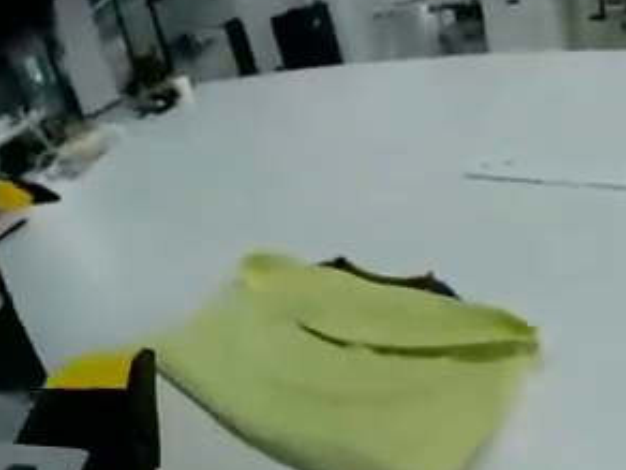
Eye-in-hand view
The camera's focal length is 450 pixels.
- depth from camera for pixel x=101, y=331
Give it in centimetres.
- about 58.4 centimetres
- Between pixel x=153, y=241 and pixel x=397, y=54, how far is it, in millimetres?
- about 2941 millimetres
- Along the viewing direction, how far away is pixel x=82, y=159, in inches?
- about 55.8 inches
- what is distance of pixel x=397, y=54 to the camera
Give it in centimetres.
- about 320.2 centimetres
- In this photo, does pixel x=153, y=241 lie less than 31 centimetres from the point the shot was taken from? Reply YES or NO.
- NO
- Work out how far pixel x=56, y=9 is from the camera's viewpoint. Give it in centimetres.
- about 492.8 centimetres
